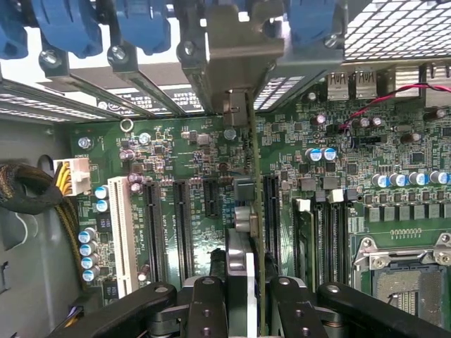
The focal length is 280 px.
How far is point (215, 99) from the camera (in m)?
0.14
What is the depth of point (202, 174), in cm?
19.2
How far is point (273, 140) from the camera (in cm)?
19.0
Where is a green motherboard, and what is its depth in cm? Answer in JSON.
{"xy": [175, 162], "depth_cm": 19.1}
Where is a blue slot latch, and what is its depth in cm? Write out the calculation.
Position in the image: (140, 28)
Opposite edges: (120, 29), (168, 21)
Size in the image = √((168 − 120)² + (29 − 21)²) = 49 px
Physical size ≈ 1.2 cm
Distance from the camera = focal length × physical size ÷ size in the image = 280 × 1.2 ÷ 49 = 6.9 cm
